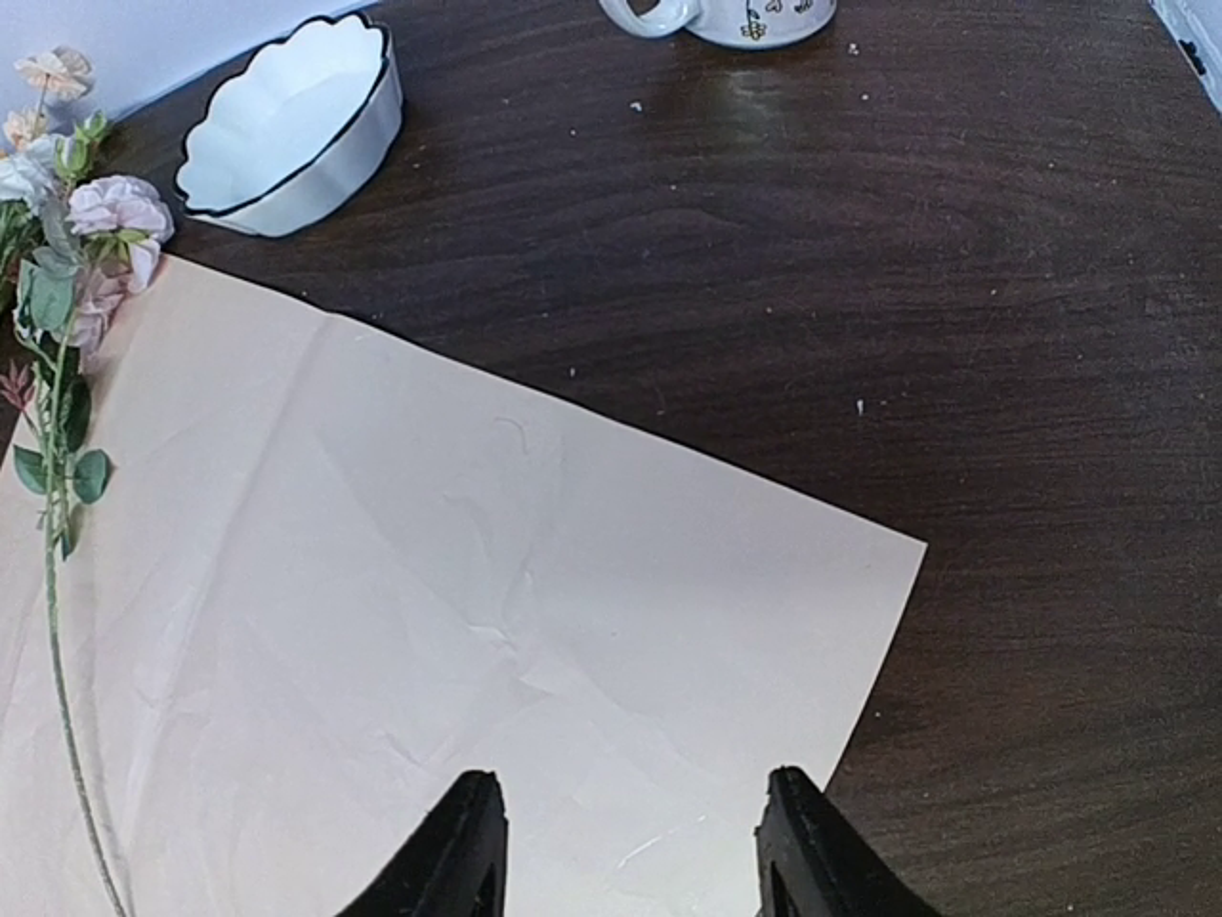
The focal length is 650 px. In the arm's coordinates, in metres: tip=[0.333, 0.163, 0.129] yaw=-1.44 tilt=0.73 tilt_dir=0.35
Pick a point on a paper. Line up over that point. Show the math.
Paper: at (371, 572)
Where the gripper would land: (701, 718)
Offset right in the image: about -0.125 m
Offset up in the image: about 0.053 m
Image right, in the arm's axes = (cos(yaw), sin(yaw)) = (cos(-1.44), sin(-1.44)) = (0.130, -0.991)
Image up, in the arm's axes = (-sin(yaw), cos(yaw)) = (0.991, 0.130)
Move = offset right * image right + offset up * image up = -0.125 * (0.130, -0.991) + 0.053 * (0.991, 0.130) = (0.036, 0.131) m
Goal = tip + move = (0.333, 0.163) + (0.036, 0.131) = (0.369, 0.294) m
Distance to move = sqrt(0.036^2 + 0.131^2) = 0.136 m
Lined up before moving (within 0.02 m)? 0.136 >= 0.02, so no
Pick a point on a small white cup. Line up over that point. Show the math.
Small white cup: at (736, 23)
Where the gripper would land: (701, 718)
Offset right in the image: about 0.039 m
Offset up in the image: about 0.286 m
Image right, in the arm's axes = (cos(yaw), sin(yaw)) = (cos(-1.44), sin(-1.44)) = (0.130, -0.991)
Image up, in the arm's axes = (-sin(yaw), cos(yaw)) = (0.991, 0.130)
Move = offset right * image right + offset up * image up = 0.039 * (0.130, -0.991) + 0.286 * (0.991, 0.130) = (0.288, -0.001) m
Goal = tip + move = (0.333, 0.163) + (0.288, -0.001) = (0.621, 0.162) m
Distance to move = sqrt(0.288^2 + (-0.001)^2) = 0.288 m
Lined up before moving (within 0.02 m)? 0.288 >= 0.02, so no
